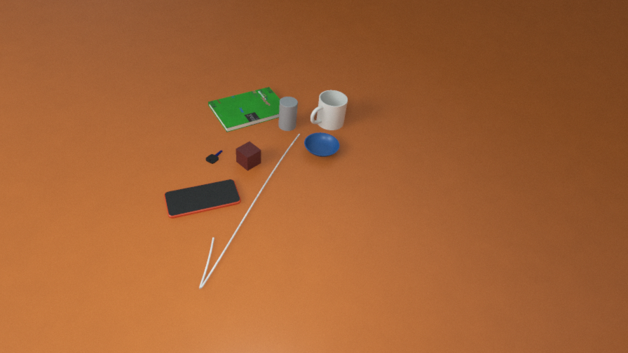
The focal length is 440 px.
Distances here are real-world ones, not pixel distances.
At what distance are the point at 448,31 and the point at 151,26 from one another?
1099 mm

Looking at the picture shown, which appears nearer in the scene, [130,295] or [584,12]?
[130,295]

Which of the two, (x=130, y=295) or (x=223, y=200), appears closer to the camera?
(x=130, y=295)

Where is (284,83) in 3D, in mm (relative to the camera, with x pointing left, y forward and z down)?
(88, 1321, -282)

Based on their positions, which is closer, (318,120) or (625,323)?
(625,323)

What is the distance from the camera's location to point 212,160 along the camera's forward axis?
3.441 ft

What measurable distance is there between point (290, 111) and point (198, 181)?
0.295m

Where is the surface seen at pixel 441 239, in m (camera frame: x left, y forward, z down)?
(-0.276, 0.945, 0.138)

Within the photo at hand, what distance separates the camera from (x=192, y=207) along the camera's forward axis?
93.3 centimetres

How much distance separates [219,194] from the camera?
967 mm

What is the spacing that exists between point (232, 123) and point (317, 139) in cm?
22.8

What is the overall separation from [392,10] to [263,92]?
0.826 m

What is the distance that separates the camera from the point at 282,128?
3.803ft

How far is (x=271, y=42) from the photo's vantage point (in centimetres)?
149.5

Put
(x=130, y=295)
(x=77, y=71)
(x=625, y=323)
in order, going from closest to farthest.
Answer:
(x=130, y=295)
(x=625, y=323)
(x=77, y=71)

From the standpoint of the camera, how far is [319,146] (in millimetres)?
1122

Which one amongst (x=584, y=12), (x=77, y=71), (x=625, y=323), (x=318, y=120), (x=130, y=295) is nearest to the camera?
(x=130, y=295)

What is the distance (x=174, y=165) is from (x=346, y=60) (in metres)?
0.710

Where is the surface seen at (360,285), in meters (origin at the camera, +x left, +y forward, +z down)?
(-0.090, 0.845, 0.212)

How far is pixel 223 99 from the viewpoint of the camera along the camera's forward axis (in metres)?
1.211

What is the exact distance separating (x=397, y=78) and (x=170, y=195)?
0.819 m

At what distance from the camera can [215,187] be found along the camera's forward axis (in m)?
0.981

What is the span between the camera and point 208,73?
1.320m
